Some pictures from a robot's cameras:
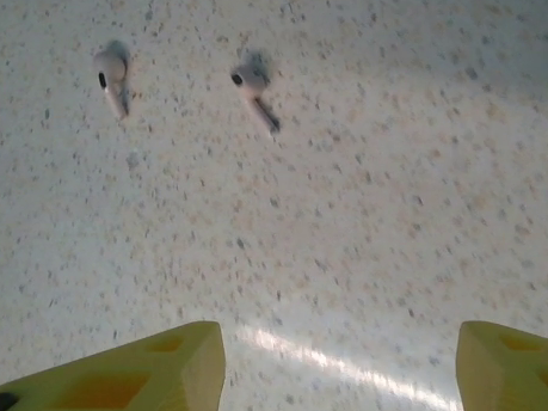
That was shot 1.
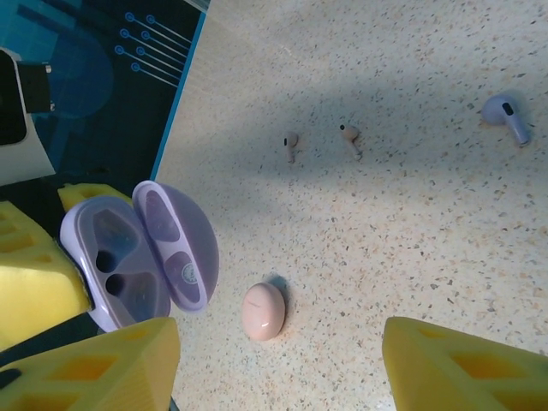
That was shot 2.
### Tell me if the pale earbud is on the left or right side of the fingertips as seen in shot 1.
Left

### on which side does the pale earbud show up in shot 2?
Right

